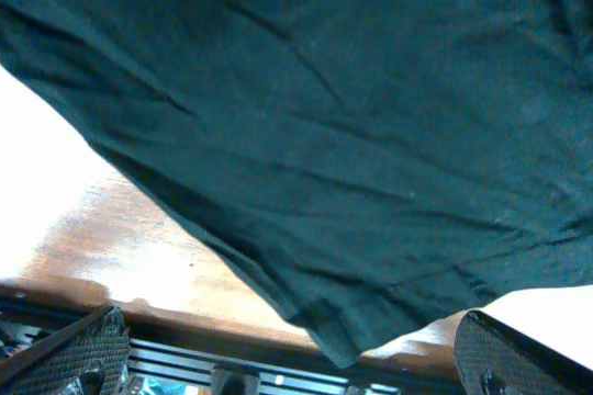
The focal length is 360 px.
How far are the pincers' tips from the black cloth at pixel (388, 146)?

Something like 16.0 centimeters.

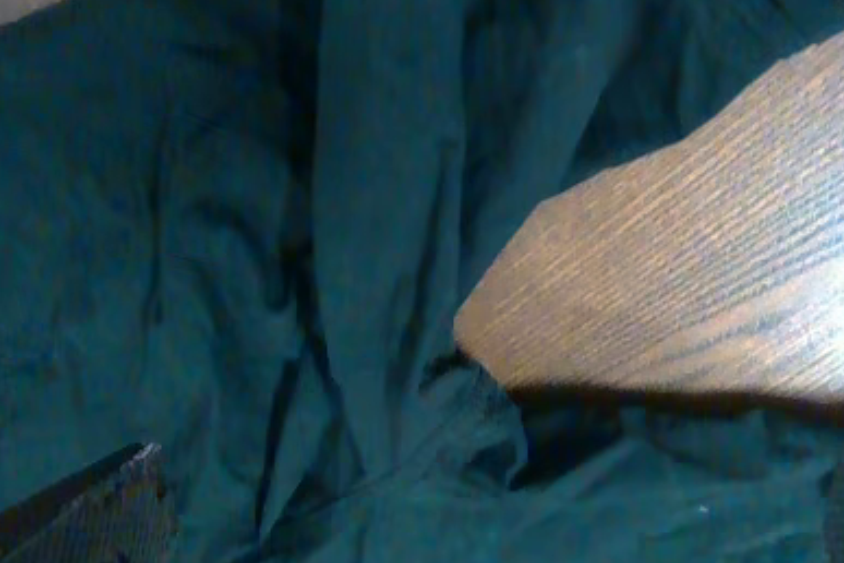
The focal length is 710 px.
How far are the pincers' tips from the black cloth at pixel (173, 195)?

Something like 24.9 centimeters.

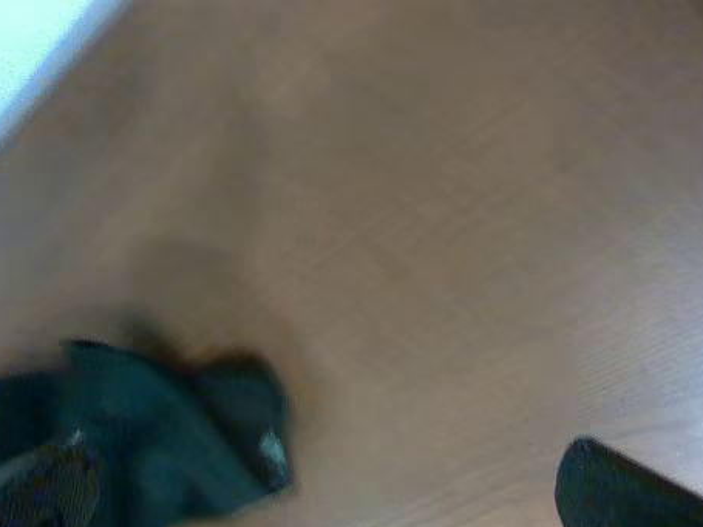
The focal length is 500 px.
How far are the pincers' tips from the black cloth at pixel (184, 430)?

Something like 28.4 centimeters.

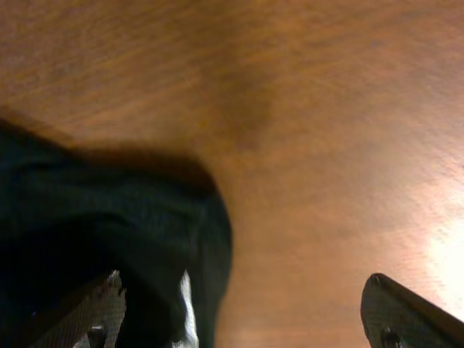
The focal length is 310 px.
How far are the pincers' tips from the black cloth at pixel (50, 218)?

Something like 13.5 centimeters.

